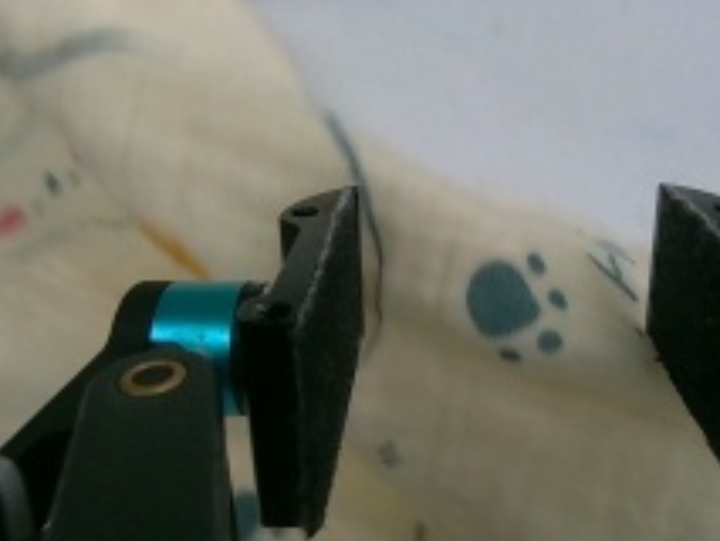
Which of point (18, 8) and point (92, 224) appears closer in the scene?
point (18, 8)

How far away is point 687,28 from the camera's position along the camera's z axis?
20.5cm

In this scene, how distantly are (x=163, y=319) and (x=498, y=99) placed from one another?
143 millimetres

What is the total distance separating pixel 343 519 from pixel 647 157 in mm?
115

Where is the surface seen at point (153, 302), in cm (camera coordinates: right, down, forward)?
(-2.2, 0.3, 8.2)

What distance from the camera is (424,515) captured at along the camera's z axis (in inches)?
5.55

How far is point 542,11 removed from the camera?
21.3 cm

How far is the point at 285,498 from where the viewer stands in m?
0.08

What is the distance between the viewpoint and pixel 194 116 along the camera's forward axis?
0.465 ft

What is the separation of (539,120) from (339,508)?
111 millimetres

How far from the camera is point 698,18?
206 millimetres

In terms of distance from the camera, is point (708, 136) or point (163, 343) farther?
point (708, 136)

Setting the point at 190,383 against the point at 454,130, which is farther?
the point at 454,130

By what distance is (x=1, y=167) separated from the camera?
0.19 metres

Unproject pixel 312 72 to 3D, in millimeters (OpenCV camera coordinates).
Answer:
(-13, -57, 210)

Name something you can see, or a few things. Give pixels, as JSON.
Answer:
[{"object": "cloth", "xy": [55, 153]}]

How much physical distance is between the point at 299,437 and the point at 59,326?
0.12 metres

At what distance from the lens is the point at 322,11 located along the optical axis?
0.728 ft
